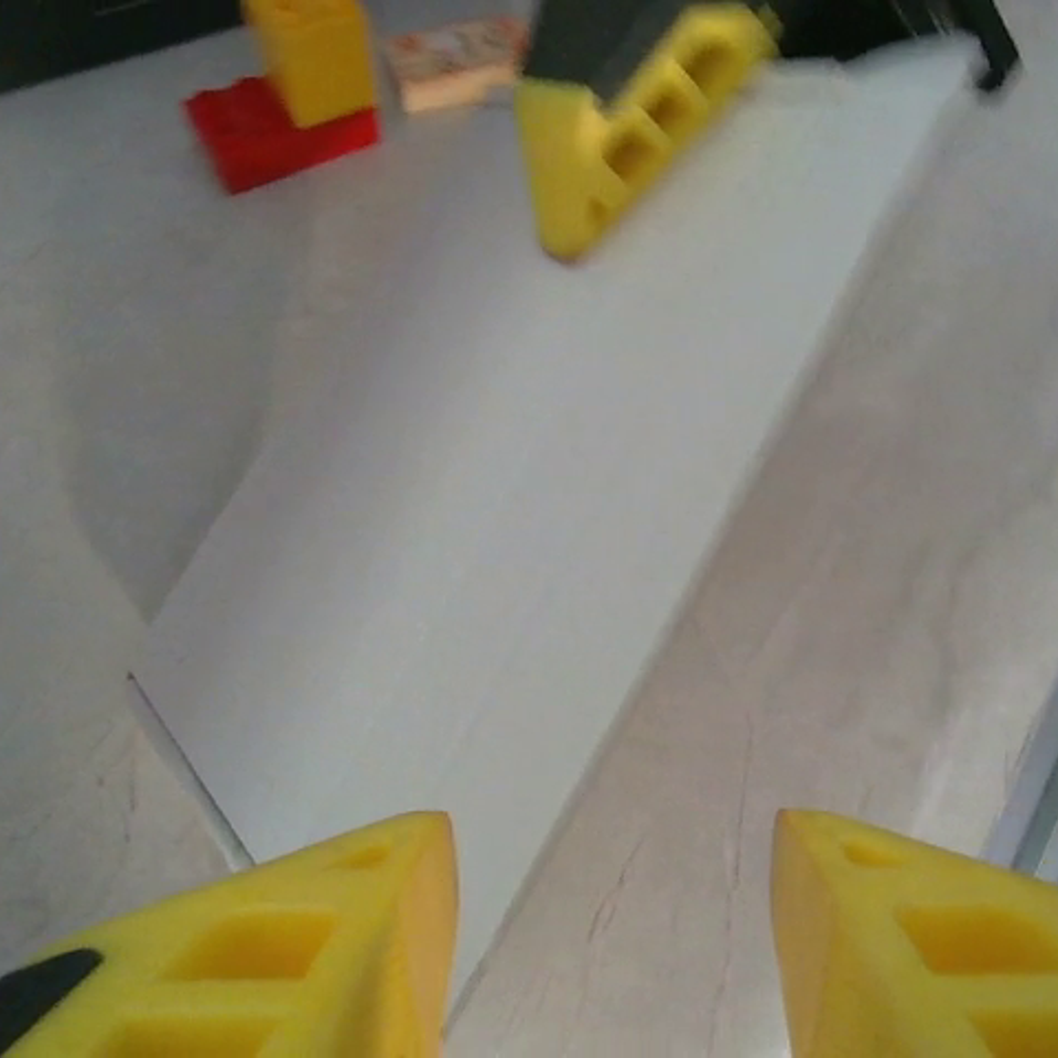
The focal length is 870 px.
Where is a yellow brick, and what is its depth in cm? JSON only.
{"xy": [318, 54], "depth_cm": 29.9}
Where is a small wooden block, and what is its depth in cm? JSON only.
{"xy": [455, 65], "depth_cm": 35.1}
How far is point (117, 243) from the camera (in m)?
0.32
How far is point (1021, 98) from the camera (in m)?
0.41
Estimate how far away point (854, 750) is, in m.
0.28
